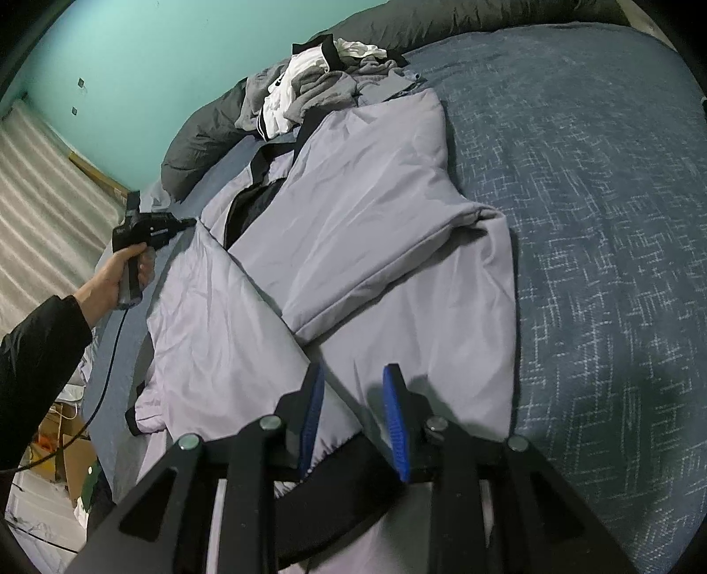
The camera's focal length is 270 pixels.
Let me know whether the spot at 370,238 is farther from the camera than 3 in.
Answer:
yes
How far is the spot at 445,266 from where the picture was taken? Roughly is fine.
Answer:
About 6 in.
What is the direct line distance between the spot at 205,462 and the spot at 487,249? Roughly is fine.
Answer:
Just about 6 in.
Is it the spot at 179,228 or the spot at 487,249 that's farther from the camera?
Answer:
The spot at 179,228.
